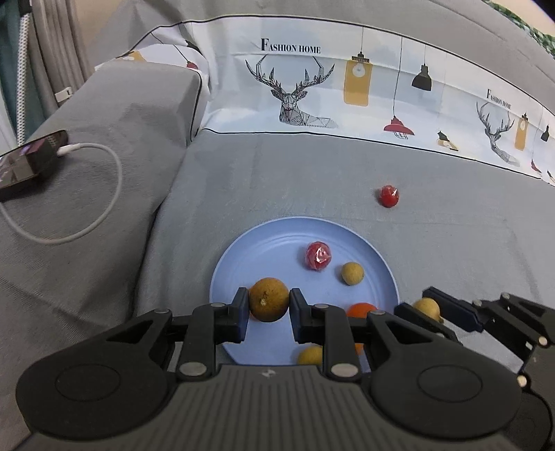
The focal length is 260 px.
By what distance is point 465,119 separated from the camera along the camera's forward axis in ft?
1.65

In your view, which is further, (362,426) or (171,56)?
(171,56)

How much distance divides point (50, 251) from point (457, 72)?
80.9 cm

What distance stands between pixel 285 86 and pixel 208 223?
37.0 centimetres

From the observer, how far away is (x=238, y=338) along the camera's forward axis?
0.10 meters

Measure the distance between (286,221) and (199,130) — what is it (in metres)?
0.29

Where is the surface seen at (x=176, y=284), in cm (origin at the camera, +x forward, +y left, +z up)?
(26.7, 10.4, -5.8)

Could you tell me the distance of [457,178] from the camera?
42.4 centimetres

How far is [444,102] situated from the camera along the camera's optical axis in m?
0.49

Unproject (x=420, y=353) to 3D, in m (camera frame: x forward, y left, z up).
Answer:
(0.060, -0.044, -0.036)

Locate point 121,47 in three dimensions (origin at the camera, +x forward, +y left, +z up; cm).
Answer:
(39.8, 33.8, 41.6)

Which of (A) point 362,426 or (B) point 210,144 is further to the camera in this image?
(B) point 210,144

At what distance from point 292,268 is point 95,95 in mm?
328

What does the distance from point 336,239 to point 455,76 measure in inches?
22.43

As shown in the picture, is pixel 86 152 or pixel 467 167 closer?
pixel 86 152

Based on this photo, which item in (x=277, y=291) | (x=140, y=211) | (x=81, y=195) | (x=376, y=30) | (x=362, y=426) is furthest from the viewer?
(x=376, y=30)

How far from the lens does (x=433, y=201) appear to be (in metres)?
0.38

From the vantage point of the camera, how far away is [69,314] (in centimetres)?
13.3

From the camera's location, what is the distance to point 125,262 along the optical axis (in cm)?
21.3

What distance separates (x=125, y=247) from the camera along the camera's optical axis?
0.699 ft

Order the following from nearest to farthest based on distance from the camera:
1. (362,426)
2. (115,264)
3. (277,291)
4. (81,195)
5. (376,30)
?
1. (362,426)
2. (277,291)
3. (81,195)
4. (115,264)
5. (376,30)

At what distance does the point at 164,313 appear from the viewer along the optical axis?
92 millimetres

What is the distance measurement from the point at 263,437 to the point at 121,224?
22.1 cm
